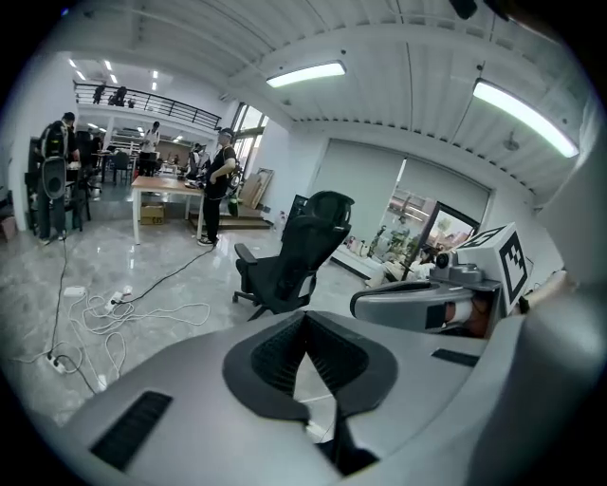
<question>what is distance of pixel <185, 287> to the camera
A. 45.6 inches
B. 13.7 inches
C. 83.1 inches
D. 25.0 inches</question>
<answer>A</answer>
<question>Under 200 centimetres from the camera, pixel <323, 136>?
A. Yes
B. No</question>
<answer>B</answer>
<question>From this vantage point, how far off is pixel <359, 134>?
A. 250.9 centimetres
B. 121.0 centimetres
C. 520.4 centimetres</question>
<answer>A</answer>
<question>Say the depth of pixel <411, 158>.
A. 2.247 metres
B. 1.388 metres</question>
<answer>A</answer>
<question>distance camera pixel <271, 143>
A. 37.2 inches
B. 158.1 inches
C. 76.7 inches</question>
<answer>B</answer>
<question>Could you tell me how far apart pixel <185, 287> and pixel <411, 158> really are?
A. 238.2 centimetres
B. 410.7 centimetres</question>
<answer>B</answer>
